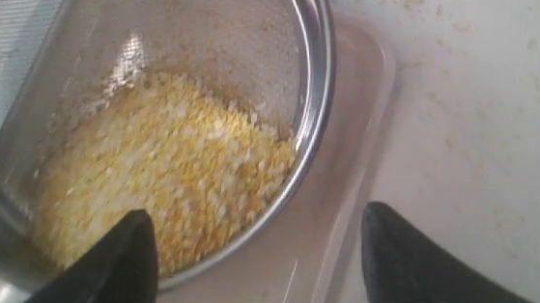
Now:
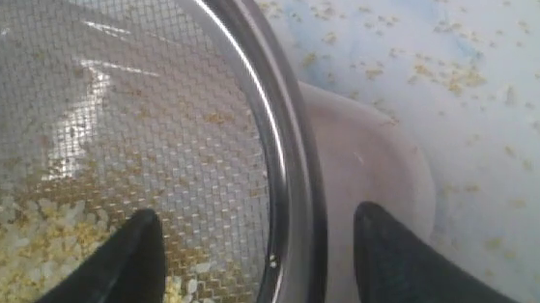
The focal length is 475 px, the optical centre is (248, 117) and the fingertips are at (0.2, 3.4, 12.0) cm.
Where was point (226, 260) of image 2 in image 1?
[271, 108]
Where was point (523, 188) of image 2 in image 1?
[447, 63]
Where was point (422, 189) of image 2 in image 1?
[389, 64]
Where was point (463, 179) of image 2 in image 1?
[412, 60]
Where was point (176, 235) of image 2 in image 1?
[240, 96]
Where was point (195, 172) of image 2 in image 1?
[251, 59]
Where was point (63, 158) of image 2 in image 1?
[168, 54]
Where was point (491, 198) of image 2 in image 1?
[429, 69]
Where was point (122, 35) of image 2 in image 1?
out of view
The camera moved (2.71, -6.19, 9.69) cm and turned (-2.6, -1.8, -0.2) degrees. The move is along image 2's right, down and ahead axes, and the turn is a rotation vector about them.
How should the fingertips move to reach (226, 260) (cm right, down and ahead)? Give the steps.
Same point in image 1: (271, 108)
Lens distortion: small
Without the rotation = (271, 108) rotated by (2.6, 1.8, 0.2) degrees = (286, 86)
Shift in y = 86 − 260 = -174 px
Pixels from centre = 86 − 117 = -31 px
Depth = (focal length × move down − pixels from centre × move ahead) / shift = (475 × (-6.19) − (-31) × 9.69) / (-174) = (-2940.25 − (-300.39)) / (-174) = -2639.86 / (-174) = 15.2 cm
Right of the camera = (x − centre x) × depth / focal length = (226 − 248) × 15.2 / 475 = -0.7 cm
Down from the camera = (y − centre y) × depth / focal length = (260 − 117) × 15.2 / 475 = 4.6 cm
From the fingertips = (right, down, depth) − fingertips = (-0.7, 4.6, 15.2) − (0.2, 3.4, 12.0) = (-0.9, 1.2, 3.2) cm
If I closed now, would that point be between the fingertips? no
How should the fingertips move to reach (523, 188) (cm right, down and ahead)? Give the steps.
Same point in image 1: (447, 63)
Lens distortion: small
Without the rotation = (447, 63) rotated by (2.6, 1.8, 0.2) degrees = (466, 41)
Shift in y = 41 − 188 = -147 px
Pixels from centre = 41 − 117 = -76 px
Depth = (focal length × move down − pixels from centre × move ahead) / shift = (475 × (-6.19) − (-76) × 9.69) / (-147) = (-2940.25 − (-736.44)) / (-147) = -2203.81 / (-147) = 15.0 cm
Right of the camera = (x − centre x) × depth / focal length = (523 − 248) × 15.0 / 475 = 8.7 cm
Down from the camera = (y − centre y) × depth / focal length = (188 − 117) × 15.0 / 475 = 2.2 cm
From the fingertips = (right, down, depth) − fingertips = (8.7, 2.2, 15.0) − (0.2, 3.4, 12.0) = (8.5, -1.2, 3.0) cm
If I closed now, would that point be between the fingertips? no
